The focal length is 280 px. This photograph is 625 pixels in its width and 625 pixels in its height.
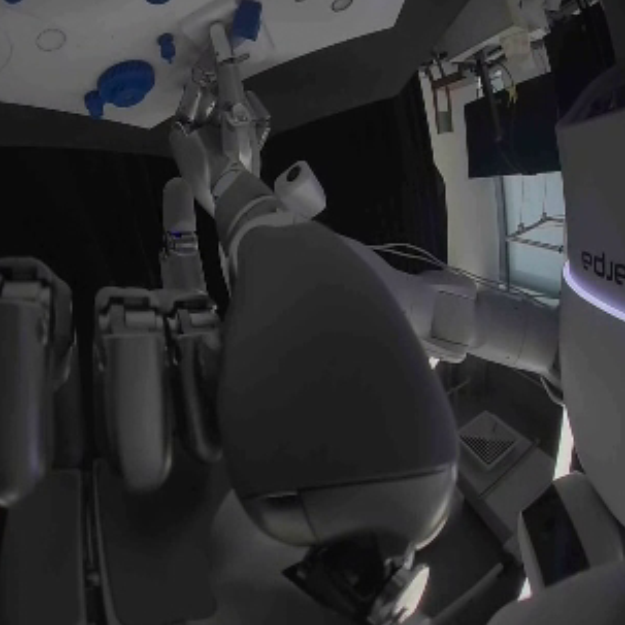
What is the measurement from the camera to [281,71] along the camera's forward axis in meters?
0.34

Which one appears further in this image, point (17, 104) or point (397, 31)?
point (397, 31)

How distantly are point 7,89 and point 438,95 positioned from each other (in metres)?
4.06

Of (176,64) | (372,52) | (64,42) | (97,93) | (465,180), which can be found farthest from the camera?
(465,180)

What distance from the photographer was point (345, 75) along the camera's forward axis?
1.454 ft

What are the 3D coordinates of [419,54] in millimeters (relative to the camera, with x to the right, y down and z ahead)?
(226, -365, 417)

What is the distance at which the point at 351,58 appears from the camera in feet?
1.23

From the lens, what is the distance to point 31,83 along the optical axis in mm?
113

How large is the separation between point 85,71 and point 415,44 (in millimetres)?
478

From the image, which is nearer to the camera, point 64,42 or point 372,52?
point 64,42

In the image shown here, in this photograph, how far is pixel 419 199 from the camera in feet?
5.83

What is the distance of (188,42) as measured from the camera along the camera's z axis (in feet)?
0.63

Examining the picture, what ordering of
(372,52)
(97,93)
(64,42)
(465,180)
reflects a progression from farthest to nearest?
(465,180) > (372,52) > (97,93) > (64,42)

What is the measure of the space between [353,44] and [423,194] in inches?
66.24

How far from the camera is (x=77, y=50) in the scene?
11.8 cm

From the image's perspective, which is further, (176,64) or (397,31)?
(397,31)

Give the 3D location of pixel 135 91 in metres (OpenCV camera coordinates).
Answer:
(-0.168, -0.176, 0.196)

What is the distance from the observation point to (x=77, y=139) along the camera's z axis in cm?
25.3

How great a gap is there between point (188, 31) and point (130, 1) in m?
0.07

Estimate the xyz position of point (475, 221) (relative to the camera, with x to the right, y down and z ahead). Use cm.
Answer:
(221.6, -86.5, 337.8)

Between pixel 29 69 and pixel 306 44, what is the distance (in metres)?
0.30

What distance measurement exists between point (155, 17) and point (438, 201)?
213.8cm

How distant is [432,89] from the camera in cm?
301.2
